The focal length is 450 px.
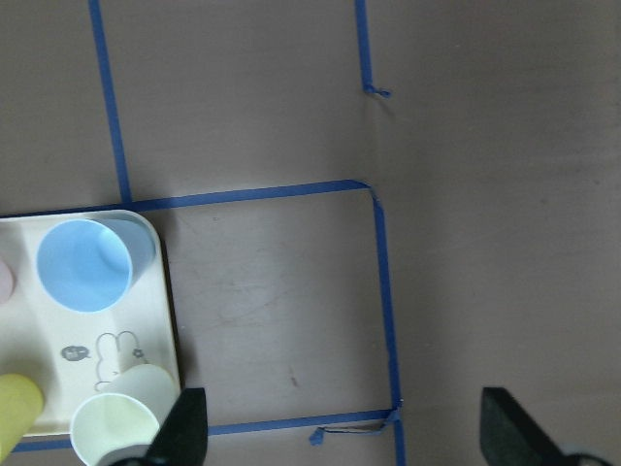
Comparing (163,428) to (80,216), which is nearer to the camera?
(163,428)

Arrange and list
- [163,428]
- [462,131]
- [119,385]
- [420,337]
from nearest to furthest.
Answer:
[163,428], [119,385], [462,131], [420,337]

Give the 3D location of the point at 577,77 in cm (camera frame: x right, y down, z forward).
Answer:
(24.7, -14.7, 41.9)

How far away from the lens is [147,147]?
0.42m

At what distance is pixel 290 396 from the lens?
1.516 ft

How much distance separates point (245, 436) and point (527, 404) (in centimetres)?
29.5

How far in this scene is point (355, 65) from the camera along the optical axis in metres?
0.41

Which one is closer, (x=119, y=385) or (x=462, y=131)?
(x=119, y=385)

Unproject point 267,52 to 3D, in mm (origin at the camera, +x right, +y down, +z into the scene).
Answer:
(-42, -167, 412)

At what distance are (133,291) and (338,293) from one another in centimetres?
20.3

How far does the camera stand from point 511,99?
0.42 meters

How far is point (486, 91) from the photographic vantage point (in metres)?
0.42

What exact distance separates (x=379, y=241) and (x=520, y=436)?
325 millimetres

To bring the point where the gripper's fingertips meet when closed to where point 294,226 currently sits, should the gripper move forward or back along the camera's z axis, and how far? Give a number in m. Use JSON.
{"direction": "forward", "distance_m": 0.276}

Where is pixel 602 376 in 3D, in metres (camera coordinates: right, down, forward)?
(0.299, 0.146, 0.464)

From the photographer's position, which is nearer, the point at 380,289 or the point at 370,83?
the point at 370,83

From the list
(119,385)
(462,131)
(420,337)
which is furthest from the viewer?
(420,337)

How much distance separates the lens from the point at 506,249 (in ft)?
1.45

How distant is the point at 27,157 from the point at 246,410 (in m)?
0.33

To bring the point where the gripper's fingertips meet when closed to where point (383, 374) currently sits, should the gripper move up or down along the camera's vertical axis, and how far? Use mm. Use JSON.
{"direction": "down", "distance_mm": 85}

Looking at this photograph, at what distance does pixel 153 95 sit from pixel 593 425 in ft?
1.82

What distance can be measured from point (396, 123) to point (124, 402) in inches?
15.13

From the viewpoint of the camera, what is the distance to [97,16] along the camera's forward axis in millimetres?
406

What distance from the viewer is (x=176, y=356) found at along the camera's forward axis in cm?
45.1

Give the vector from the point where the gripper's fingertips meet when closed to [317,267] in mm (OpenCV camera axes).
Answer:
(-8, -25, 282)

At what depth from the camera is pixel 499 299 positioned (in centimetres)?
45.0

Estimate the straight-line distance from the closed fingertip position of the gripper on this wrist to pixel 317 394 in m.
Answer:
0.32
